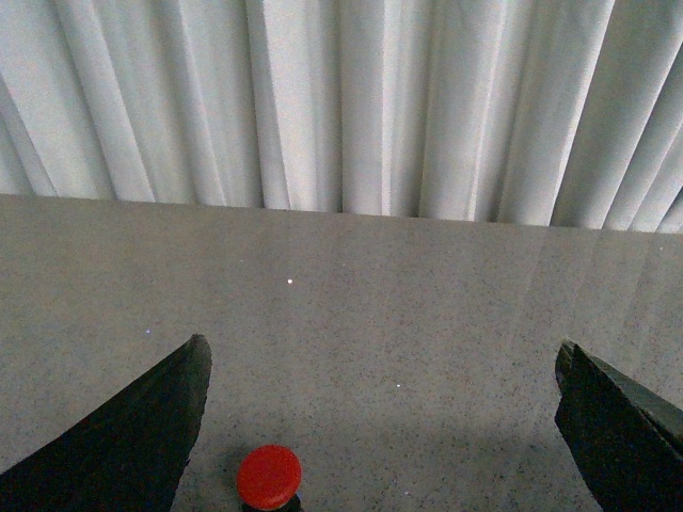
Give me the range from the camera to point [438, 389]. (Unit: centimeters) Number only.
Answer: 38.9
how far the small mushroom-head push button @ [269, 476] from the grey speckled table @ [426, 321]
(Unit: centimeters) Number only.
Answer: 27.5
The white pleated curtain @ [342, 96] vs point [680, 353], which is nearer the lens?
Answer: point [680, 353]
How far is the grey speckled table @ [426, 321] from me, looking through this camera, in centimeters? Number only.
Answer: 47.5
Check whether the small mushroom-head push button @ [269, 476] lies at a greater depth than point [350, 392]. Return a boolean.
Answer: false
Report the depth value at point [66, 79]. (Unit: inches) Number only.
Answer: 25.0
